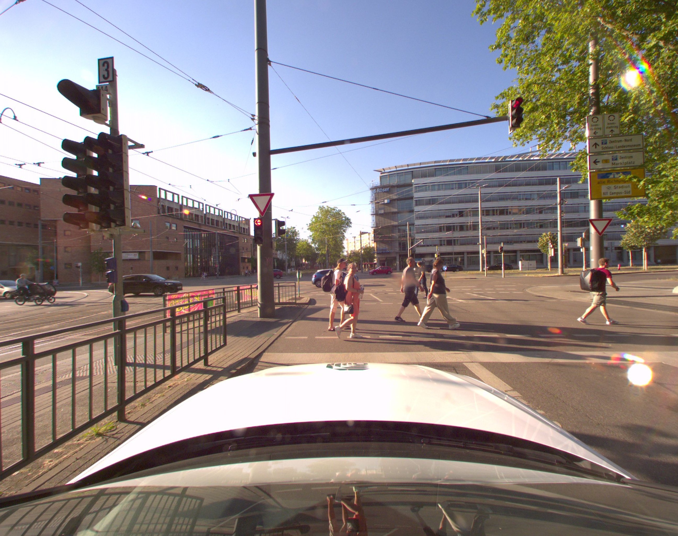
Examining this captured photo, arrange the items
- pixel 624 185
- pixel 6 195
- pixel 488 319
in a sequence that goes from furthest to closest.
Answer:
pixel 6 195
pixel 624 185
pixel 488 319

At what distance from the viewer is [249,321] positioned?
7554 millimetres

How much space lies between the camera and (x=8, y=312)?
1190cm

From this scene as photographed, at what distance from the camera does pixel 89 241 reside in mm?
53762

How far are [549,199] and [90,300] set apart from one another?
7739cm

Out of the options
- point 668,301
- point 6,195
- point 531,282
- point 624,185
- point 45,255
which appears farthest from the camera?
point 6,195

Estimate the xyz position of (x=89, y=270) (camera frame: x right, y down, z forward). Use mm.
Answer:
(-53560, 784, 53535)

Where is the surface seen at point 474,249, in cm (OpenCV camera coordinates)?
(3021, -393, 5860)

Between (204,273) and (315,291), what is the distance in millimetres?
50387

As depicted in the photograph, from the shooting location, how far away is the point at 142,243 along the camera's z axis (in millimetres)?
53322

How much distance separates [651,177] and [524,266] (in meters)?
36.0

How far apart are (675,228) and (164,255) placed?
2921 inches

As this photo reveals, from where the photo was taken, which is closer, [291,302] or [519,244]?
[291,302]

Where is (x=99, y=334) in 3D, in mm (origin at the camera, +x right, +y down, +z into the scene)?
(-2119, 586, 2204)

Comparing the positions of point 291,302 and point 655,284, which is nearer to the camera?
point 291,302

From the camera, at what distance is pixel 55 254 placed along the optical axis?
1837 inches

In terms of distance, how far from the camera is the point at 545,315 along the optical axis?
782cm

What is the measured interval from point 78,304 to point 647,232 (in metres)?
48.3

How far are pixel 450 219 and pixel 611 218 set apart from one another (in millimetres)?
51235

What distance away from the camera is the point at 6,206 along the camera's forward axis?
4969 cm

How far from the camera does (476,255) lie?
2345 inches

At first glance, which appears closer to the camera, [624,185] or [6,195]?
[624,185]

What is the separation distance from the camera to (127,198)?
3729mm
